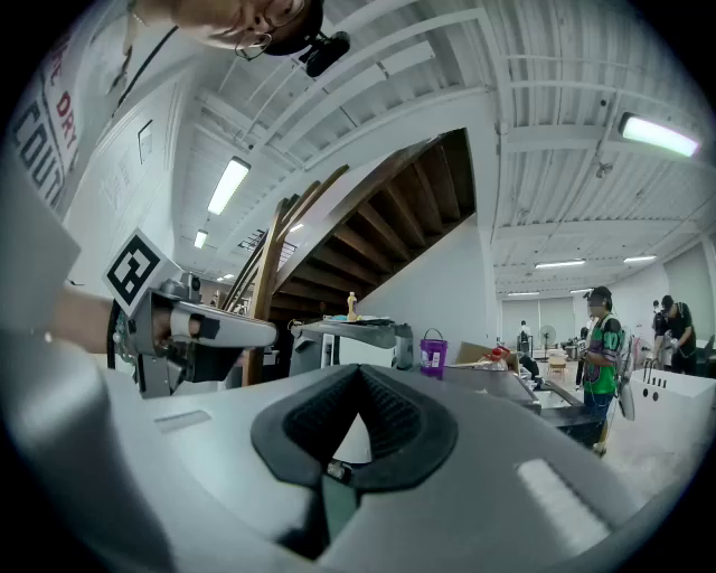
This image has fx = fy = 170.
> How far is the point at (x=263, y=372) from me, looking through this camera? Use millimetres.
Approximately 1630 millimetres.
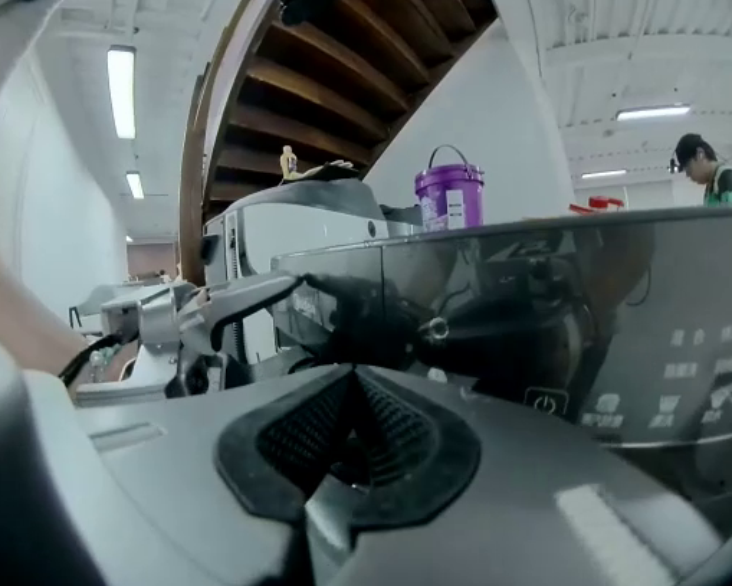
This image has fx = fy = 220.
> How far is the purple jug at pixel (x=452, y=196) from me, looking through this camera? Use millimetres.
Approximately 413 millimetres.
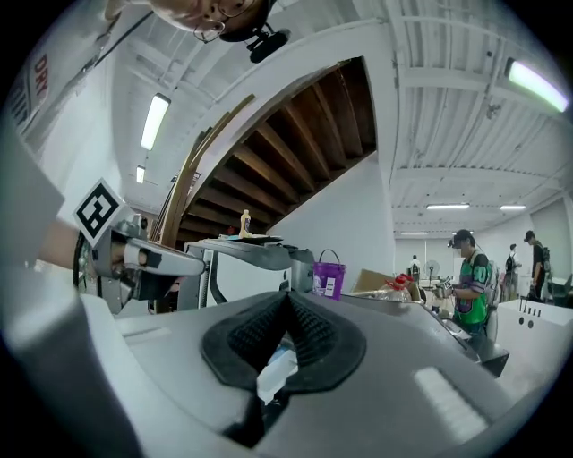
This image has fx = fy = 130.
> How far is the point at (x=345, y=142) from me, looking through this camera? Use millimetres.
Approximately 1431 millimetres.
